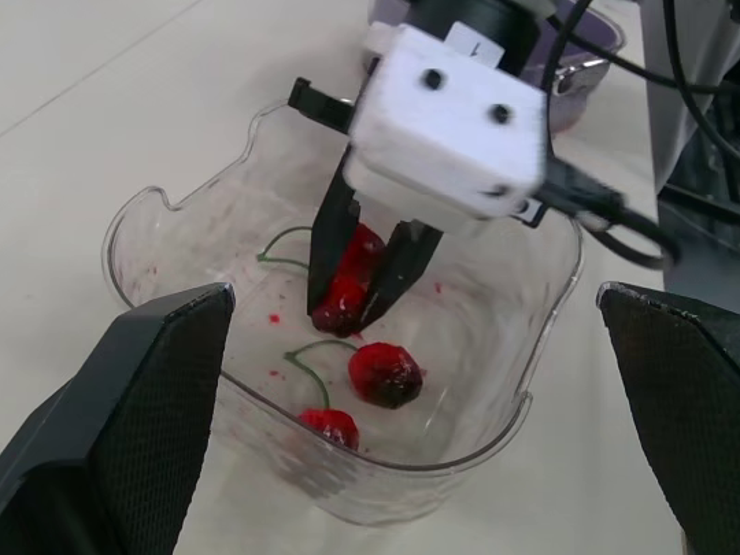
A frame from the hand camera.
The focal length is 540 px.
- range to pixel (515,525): 211 mm.
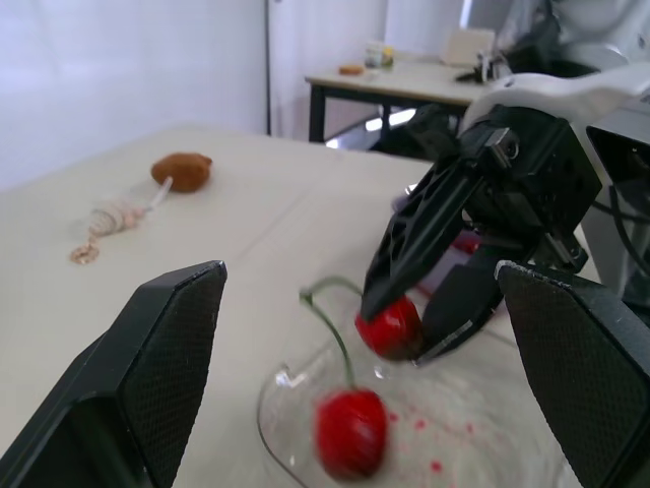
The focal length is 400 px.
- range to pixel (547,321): 80 mm.
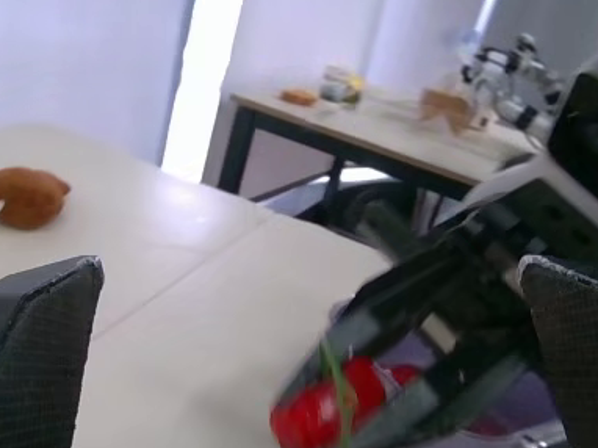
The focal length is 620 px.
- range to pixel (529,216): 179 mm.
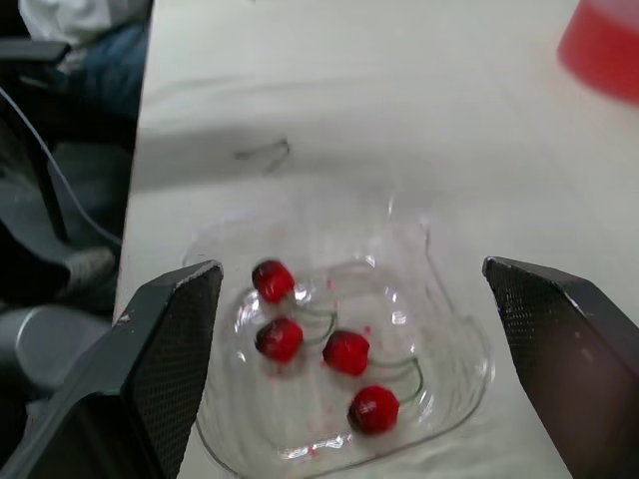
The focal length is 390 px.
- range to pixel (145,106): 437 mm.
